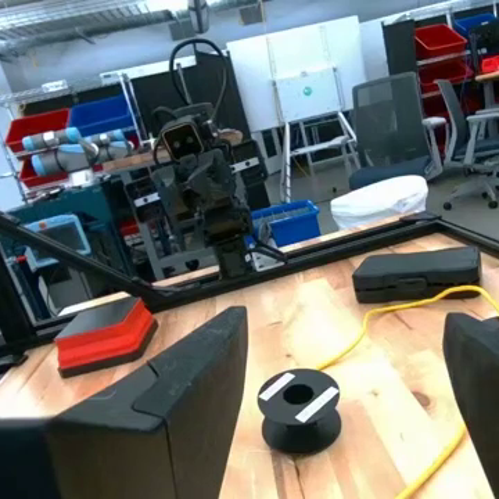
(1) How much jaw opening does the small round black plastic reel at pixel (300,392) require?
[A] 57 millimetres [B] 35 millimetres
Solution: A
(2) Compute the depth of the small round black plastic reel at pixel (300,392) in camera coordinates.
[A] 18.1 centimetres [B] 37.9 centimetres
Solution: B
